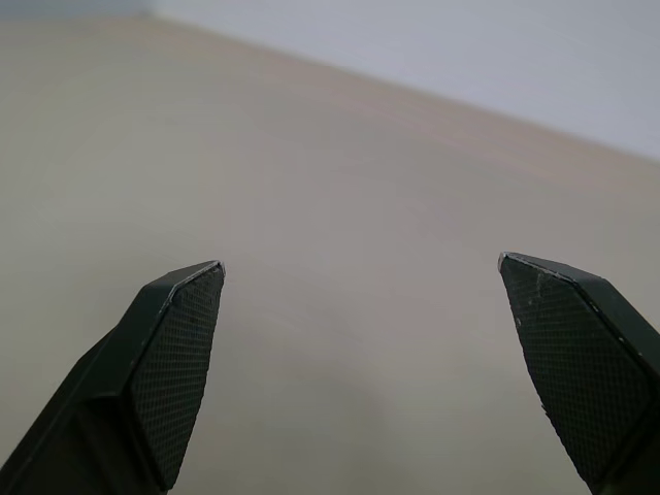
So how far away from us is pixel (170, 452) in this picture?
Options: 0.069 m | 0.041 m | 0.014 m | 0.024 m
0.069 m
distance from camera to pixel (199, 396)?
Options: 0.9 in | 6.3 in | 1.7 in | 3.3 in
3.3 in
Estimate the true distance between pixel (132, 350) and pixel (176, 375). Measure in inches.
0.5 in
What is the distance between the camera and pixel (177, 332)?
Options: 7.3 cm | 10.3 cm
7.3 cm
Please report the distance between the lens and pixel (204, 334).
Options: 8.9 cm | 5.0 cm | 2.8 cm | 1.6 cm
8.9 cm
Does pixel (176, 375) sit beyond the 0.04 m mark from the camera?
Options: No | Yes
Yes
